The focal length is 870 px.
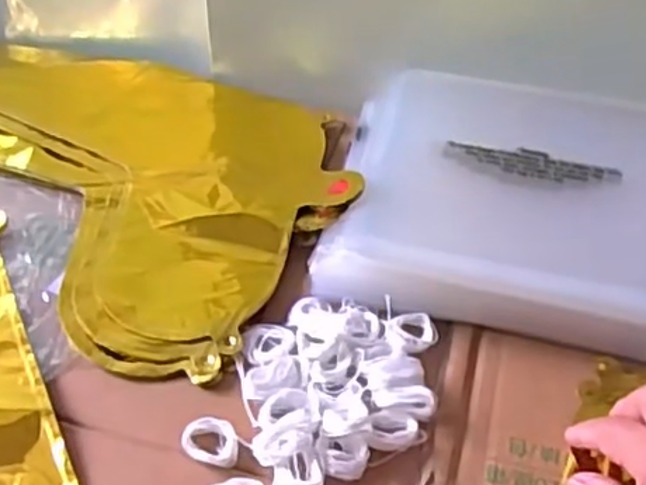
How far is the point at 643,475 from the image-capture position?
1.287 ft

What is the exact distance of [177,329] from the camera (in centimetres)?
50.7

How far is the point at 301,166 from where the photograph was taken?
0.621m

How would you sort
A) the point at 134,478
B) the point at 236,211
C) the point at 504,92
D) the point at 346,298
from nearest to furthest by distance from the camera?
1. the point at 134,478
2. the point at 346,298
3. the point at 236,211
4. the point at 504,92

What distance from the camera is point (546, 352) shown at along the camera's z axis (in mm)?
514

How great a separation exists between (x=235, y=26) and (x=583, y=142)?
280mm

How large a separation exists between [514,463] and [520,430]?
21mm

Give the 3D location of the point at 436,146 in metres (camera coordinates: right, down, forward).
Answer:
(0.079, -0.066, 0.606)

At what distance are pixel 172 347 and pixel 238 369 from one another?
0.040 m

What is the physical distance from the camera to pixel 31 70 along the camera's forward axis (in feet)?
2.401

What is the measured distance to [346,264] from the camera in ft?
1.696

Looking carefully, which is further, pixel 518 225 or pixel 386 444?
pixel 518 225

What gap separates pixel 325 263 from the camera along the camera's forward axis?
52.3 centimetres

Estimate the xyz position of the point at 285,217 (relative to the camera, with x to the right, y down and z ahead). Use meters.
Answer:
(-0.025, -0.017, 0.573)

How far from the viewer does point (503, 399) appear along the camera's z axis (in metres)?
0.490

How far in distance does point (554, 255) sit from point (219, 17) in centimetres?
32.3

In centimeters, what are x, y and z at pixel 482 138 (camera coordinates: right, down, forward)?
(11.3, -7.4, 62.0)

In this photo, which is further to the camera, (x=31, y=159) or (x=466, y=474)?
(x=31, y=159)

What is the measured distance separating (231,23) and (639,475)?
0.453 meters

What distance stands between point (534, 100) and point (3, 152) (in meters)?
0.398

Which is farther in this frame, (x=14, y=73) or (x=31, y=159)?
(x=14, y=73)

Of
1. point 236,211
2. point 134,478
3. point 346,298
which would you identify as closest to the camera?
point 134,478

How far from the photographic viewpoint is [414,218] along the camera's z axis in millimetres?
544
